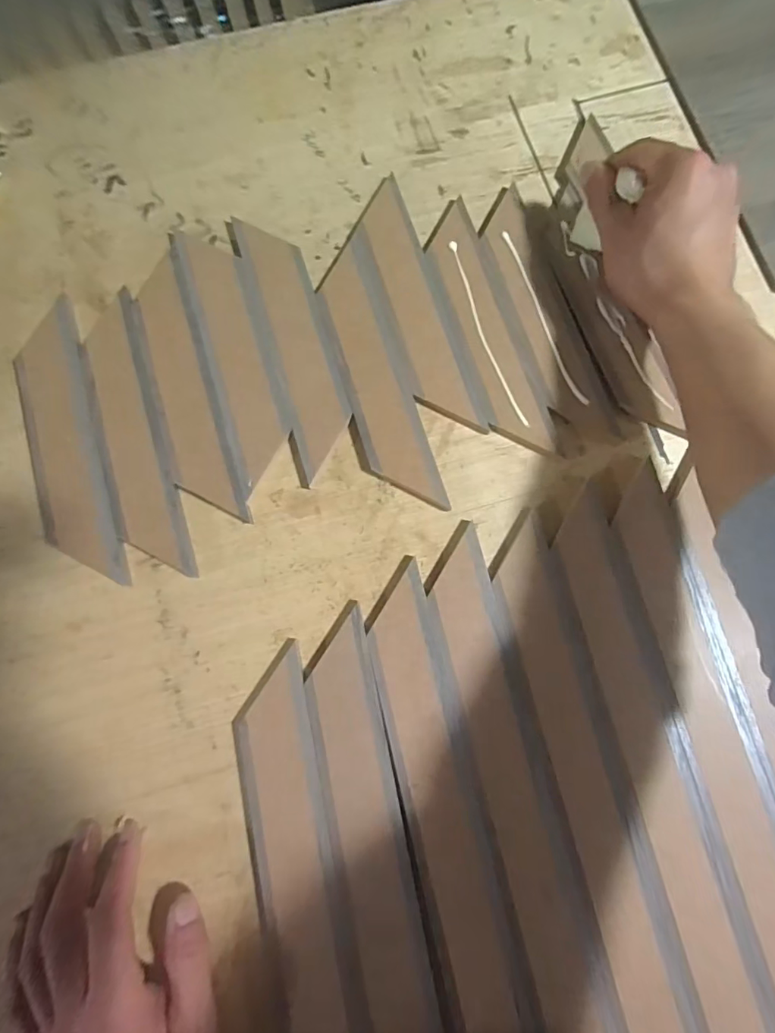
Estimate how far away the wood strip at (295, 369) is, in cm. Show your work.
Edge pixels: (236, 219), (311, 483)
Real span: about 20.7 cm
Span in the image = sqrt((311 - 236)^2 + (483 - 219)^2) = 274 px
Focal length: about 490 px
Distance from the camera = focal length * real span / span in the image = 490 * 20.7 / 274 = 37.0 cm
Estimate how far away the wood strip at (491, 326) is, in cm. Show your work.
Edge pixels: (446, 206), (547, 455)
Real span: about 20.0 cm
Span in the image = sqrt((547 - 446)^2 + (455 - 206)^2) = 269 px
Distance from the camera = focal length * real span / span in the image = 490 * 20.0 / 269 = 36.4 cm
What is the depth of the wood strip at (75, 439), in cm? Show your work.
Edge pixels: (60, 297), (122, 586)
Real span: about 20.9 cm
Span in the image = sqrt((122 - 60)^2 + (586 - 297)^2) = 296 px
Distance from the camera = focal length * real span / span in the image = 490 * 20.9 / 296 = 34.6 cm
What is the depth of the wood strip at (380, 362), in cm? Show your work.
Edge pixels: (354, 232), (443, 511)
Real span: about 21.6 cm
Span in the image = sqrt((443 - 354)^2 + (511 - 232)^2) = 293 px
Distance from the camera = focal length * real span / span in the image = 490 * 21.6 / 293 = 36.1 cm
